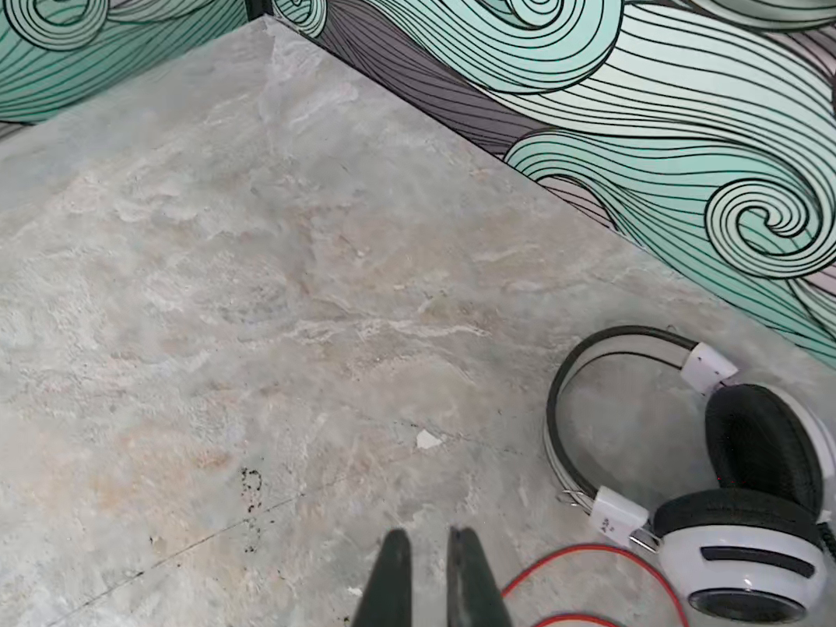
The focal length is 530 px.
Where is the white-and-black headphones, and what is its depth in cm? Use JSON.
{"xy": [735, 540], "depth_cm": 32.3}
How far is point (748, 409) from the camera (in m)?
0.394
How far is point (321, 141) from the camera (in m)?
0.631
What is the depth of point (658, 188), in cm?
55.4
